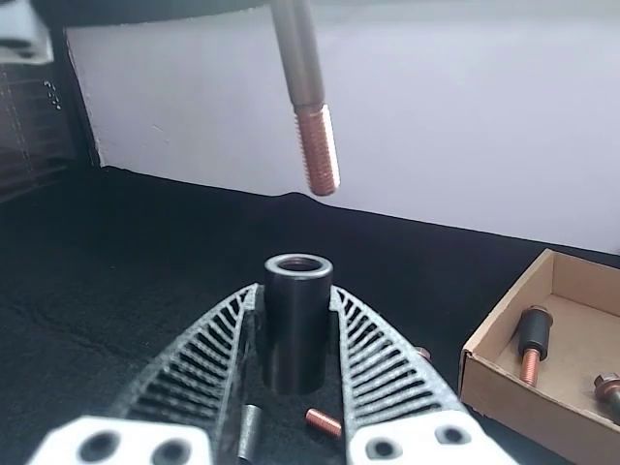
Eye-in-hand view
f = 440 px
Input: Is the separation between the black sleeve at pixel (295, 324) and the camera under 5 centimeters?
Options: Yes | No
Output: No
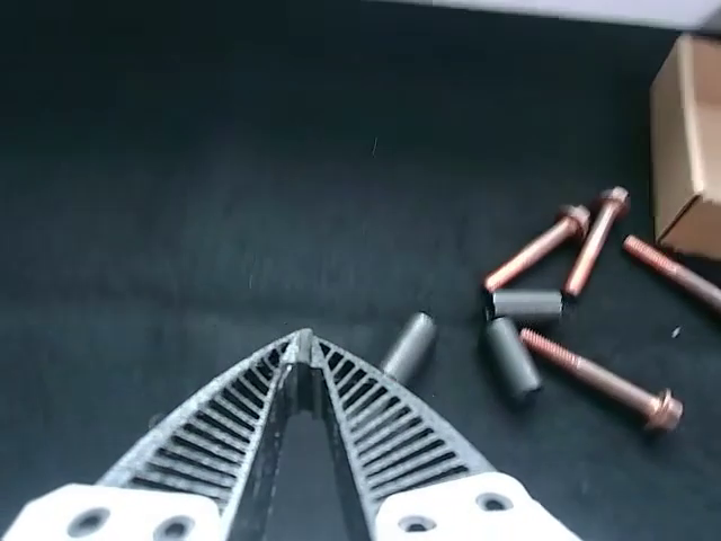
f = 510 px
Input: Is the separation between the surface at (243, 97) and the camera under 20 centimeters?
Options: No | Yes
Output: No
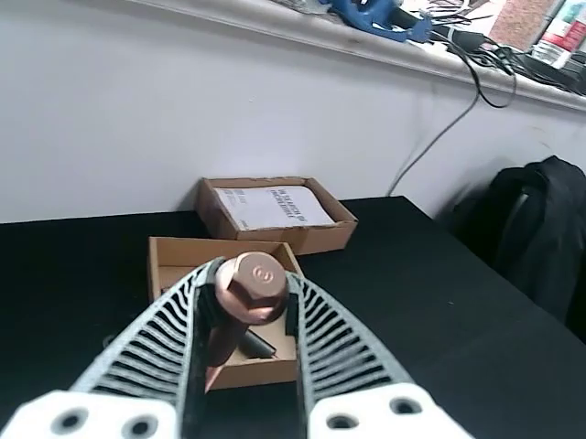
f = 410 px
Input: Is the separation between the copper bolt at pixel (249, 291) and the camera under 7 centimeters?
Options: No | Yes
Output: No
